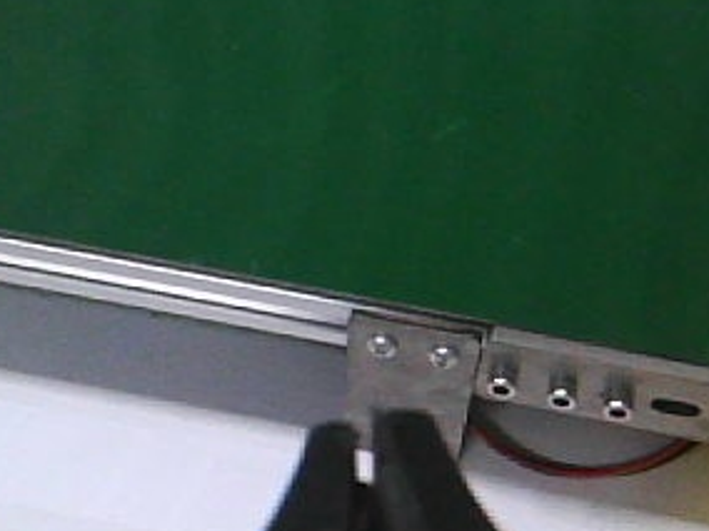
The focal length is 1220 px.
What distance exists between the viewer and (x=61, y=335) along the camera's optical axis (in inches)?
14.83

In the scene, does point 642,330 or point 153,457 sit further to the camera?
point 153,457

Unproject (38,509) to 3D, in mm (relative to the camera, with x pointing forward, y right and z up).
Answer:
(345, -87, -67)

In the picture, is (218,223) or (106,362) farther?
(106,362)

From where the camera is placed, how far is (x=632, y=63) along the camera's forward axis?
354 millimetres

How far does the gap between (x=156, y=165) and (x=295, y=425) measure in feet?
0.294

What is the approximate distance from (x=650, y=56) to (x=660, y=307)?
0.088 m

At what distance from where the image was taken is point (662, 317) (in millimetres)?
304

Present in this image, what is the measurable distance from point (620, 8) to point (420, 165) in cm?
8.9

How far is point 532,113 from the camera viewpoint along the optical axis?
342 mm

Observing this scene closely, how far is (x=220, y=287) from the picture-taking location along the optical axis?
12.20 inches

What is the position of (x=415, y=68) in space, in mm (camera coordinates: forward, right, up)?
(350, 18, 57)

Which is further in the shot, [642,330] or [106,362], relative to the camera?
[106,362]

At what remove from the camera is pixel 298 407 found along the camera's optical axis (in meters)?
0.366

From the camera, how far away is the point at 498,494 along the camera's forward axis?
351 mm

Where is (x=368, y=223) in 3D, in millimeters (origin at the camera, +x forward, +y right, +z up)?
(319, 4, 11)

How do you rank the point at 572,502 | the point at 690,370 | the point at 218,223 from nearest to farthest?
1. the point at 690,370
2. the point at 218,223
3. the point at 572,502

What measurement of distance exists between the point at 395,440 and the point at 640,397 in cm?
20.5

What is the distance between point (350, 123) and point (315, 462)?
0.787ft

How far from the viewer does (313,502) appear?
3.81 inches

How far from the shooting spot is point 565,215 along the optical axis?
1.056 feet

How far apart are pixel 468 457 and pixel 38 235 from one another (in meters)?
0.137

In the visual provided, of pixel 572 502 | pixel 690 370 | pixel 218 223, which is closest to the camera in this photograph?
pixel 690 370
